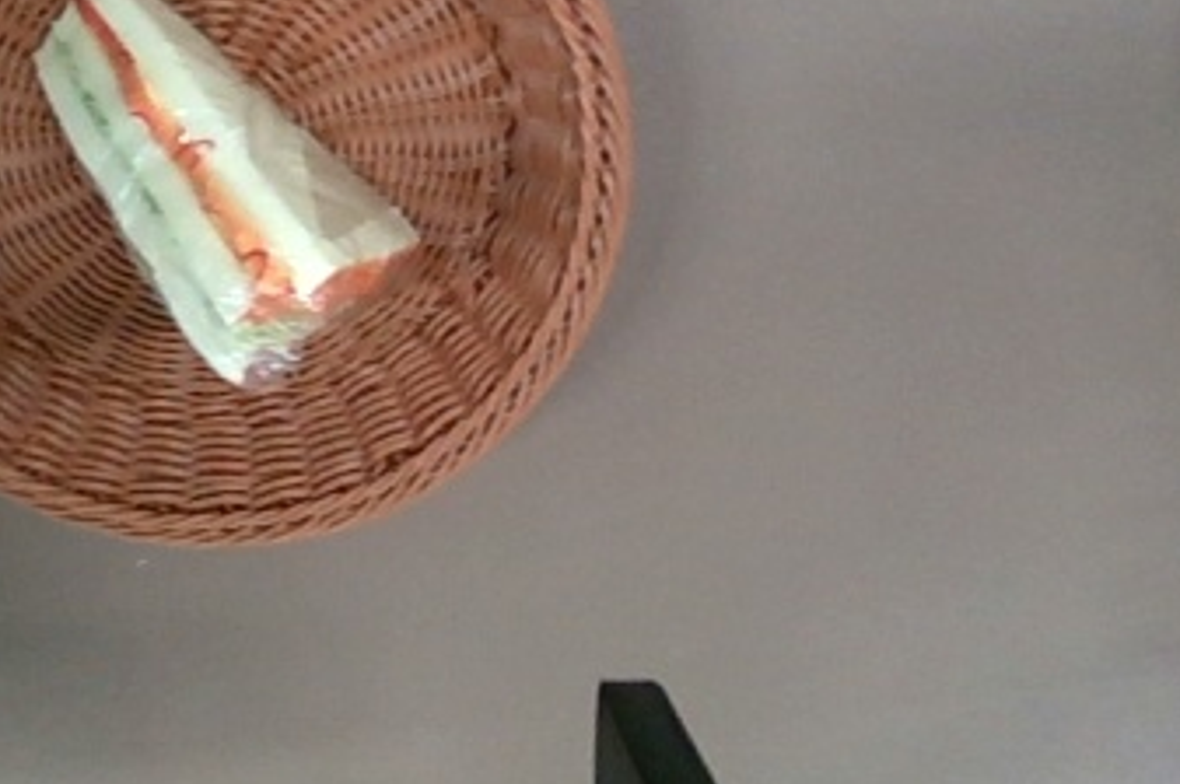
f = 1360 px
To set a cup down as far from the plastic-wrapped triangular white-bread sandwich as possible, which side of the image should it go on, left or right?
right

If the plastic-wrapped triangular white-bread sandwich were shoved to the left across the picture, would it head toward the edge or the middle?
the edge

